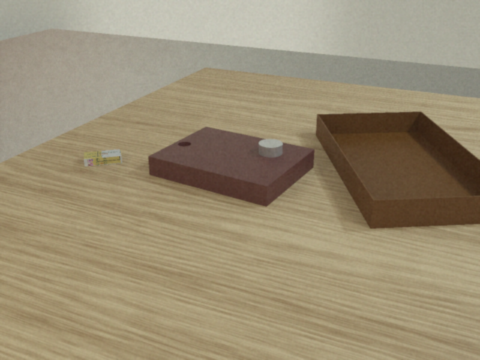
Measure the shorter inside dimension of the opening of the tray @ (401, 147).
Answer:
Approx. 17 centimeters.
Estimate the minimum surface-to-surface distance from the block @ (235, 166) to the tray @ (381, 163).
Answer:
Approx. 3 centimeters.
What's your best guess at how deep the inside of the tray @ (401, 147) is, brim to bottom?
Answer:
Approx. 4 centimeters.
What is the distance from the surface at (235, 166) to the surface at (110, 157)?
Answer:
Approx. 20 centimeters.
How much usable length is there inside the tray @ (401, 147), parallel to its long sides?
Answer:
Approx. 31 centimeters.
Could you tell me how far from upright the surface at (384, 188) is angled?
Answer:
Approx. 90 deg.
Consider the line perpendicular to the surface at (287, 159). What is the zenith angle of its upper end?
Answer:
Approx. 0 deg.
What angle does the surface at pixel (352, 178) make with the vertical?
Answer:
Approx. 0 deg.
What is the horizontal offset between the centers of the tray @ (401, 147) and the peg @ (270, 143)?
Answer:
Approx. 19 centimeters.
